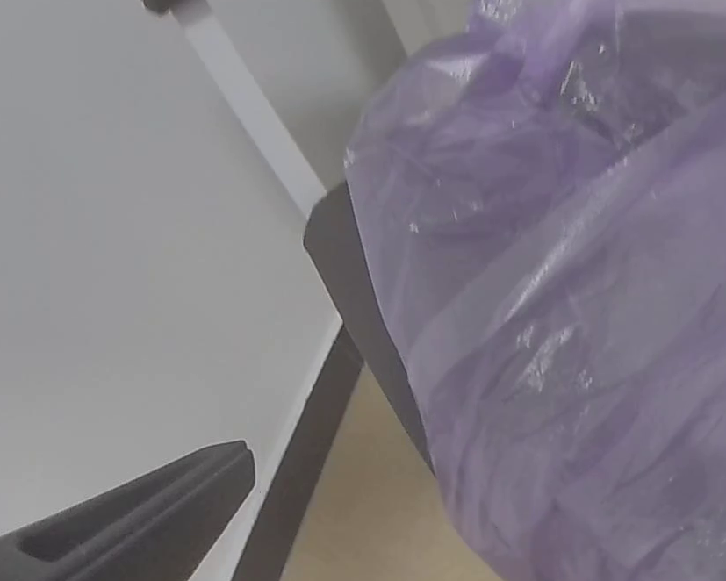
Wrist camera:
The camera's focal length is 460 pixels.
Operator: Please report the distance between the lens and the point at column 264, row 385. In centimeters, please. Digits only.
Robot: 65.8
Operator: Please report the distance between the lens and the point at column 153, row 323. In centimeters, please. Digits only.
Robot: 52.6
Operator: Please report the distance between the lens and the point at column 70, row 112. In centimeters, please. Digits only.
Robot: 43.1
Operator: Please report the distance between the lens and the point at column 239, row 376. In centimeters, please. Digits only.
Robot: 62.1
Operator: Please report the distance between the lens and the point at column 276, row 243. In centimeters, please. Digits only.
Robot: 66.9
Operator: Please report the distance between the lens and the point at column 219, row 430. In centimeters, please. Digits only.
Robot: 59.6
